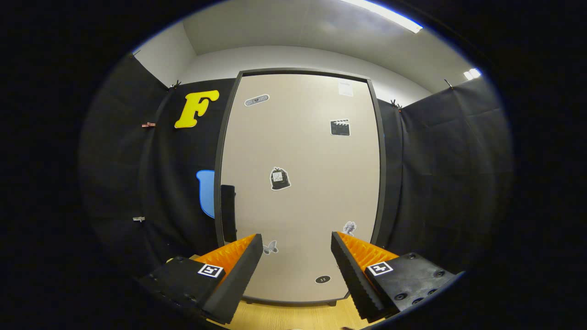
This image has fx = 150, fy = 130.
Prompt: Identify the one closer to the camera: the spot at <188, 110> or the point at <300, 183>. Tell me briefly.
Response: The point at <300, 183>, by the look of it.

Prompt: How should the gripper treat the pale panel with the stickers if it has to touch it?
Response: Press gently and avoid scraping the stickers.

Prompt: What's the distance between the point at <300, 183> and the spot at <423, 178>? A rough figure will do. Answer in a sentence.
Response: My estimate is 36 inches.

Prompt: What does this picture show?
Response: A fisheye view past two gripper fingers shows a pale, dark-framed panel with stickers on it, surrounded by black curtains.

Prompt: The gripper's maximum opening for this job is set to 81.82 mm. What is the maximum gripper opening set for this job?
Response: The maximum gripper opening is set to 81.82 mm.

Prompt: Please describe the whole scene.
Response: A tall pale panel with a dark frame stands in the middle, with several small stickers scattered over it. Black curtains hang on both sides, with a yellow letter F and a blue curved shape on the left. Two dark gripper fingers with orange inner parts reach in from the bottom, and lights shine on the ceiling above.

